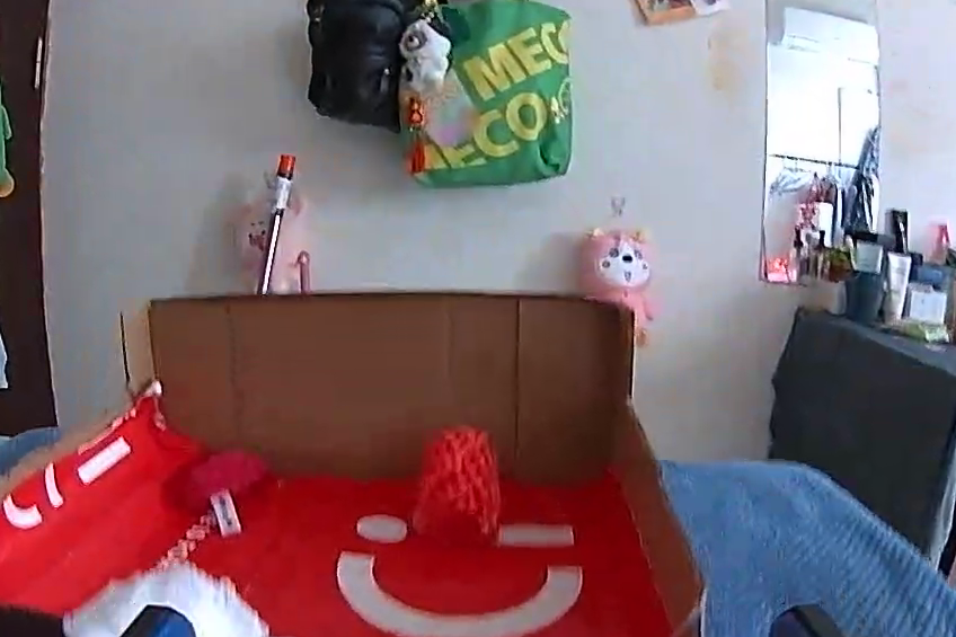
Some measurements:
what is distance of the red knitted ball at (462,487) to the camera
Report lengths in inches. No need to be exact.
16 in

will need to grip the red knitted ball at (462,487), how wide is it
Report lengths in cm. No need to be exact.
5 cm

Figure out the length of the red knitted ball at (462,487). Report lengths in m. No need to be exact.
0.07 m

